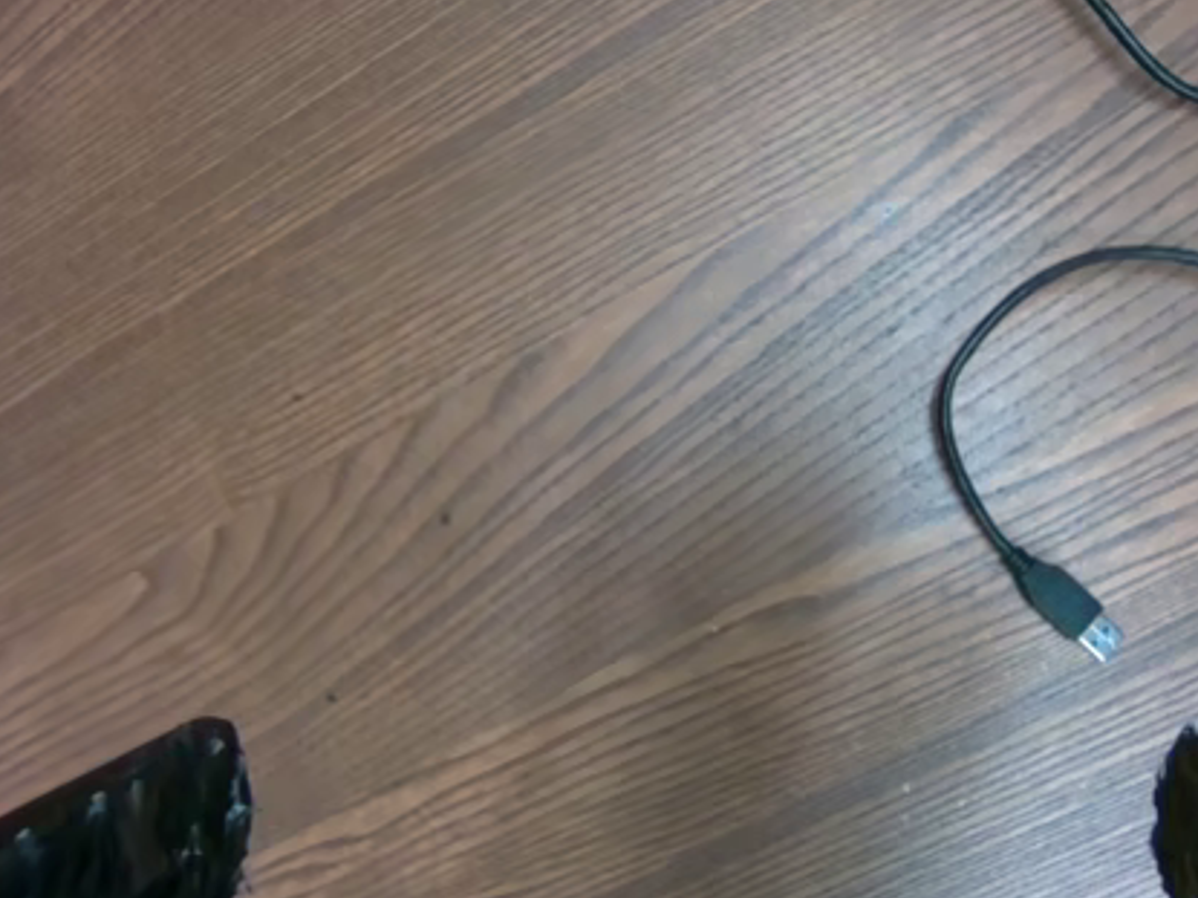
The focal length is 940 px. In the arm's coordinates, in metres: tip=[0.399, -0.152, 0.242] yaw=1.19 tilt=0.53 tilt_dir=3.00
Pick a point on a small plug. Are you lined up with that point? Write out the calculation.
Small plug: pixel (1049, 587)
Where the gripper would land: (803, 583)
Offset right in the picture ≈ 0.085 m
Offset up in the picture ≈ 0.000 m
Picture right, in the arm's axes = (cos(yaw), sin(yaw)) = (cos(1.19), sin(1.19)) = (0.372, 0.928)
Picture up, in the arm's axes = (-sin(yaw), cos(yaw)) = (-0.928, 0.372)
Move = offset right × picture right + offset up × picture up = 0.085 × (0.372, 0.928) + 0.000 × (-0.928, 0.372) = (0.032, 0.079) m
Target = tip + move = (0.399, -0.152) + (0.032, 0.079) = (0.431, -0.073) m
Distance to move = √(0.032² + 0.079²) = 0.085 m
Lined up (within 0.02 m)? 0.085 ≥ 0.02, so no
